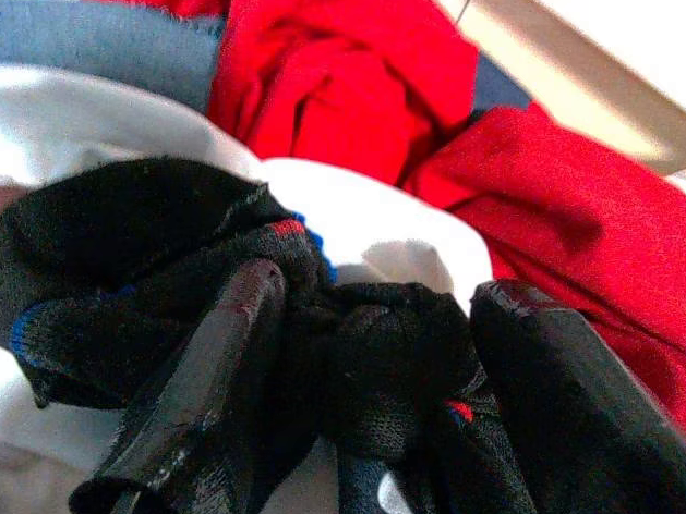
Question: Does the black garment at 159,256 fall at a range of less than 200 mm from the camera?
Answer: Yes.

Question: Does the spot at 375,266 fall at a range of less than 210 mm from the camera?
Answer: Yes.

Question: Does the spot at 307,183 fall at a range of less than 70 mm from the camera?
Answer: No.

Question: Does the spot at 39,124 fall at a range of less than 60 mm from the camera?
Answer: No.

Question: Does the spot at 361,33 fall at a range of less than 400 mm from the camera?
Answer: Yes.

Question: Does the spot at 366,379 fall at a range of less than 47 mm from the camera?
Answer: No.

Question: How far away does the spot at 317,443 sit from the point where this was shot? Use a full sentence.
Answer: The range from the camera to the spot at 317,443 is 97 mm.

